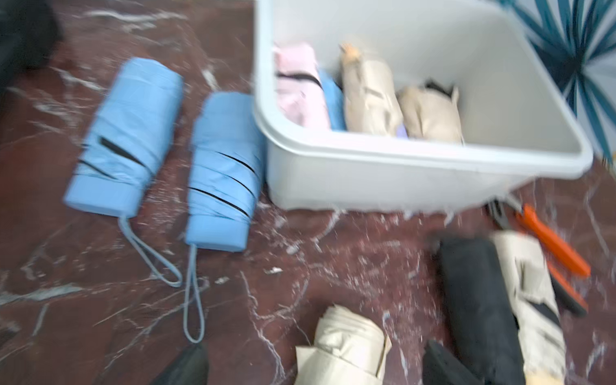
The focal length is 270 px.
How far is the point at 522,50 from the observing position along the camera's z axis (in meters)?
0.297

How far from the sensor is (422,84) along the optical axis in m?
0.396

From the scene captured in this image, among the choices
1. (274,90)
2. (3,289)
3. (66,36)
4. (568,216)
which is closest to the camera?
(274,90)

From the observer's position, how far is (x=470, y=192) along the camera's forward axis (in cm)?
28.0

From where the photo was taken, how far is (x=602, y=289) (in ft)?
1.207

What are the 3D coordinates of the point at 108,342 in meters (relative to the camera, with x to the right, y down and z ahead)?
(-0.159, 0.112, 0.218)

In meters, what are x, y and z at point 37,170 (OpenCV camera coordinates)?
(-0.256, -0.019, 0.263)

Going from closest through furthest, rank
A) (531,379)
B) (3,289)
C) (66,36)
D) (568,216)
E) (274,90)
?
(274,90)
(3,289)
(531,379)
(66,36)
(568,216)

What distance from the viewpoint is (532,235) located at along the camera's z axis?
1.242ft

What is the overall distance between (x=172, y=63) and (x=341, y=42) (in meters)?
0.217

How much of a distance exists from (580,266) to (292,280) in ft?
1.253

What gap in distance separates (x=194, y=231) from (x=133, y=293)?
0.228 ft

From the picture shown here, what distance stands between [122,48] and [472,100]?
0.451 meters

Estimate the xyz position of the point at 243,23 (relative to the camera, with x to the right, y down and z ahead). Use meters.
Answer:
(-0.099, -0.242, 0.427)

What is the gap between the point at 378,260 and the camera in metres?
0.305

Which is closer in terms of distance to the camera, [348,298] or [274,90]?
[274,90]

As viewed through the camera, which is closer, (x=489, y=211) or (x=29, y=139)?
(x=29, y=139)

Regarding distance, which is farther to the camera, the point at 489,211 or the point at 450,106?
the point at 489,211

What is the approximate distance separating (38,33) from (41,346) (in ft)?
0.945

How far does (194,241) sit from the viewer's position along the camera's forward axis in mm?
246

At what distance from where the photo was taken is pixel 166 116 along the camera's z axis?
0.289 meters

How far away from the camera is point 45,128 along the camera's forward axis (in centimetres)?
28.3

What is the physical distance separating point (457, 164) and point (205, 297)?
0.767ft
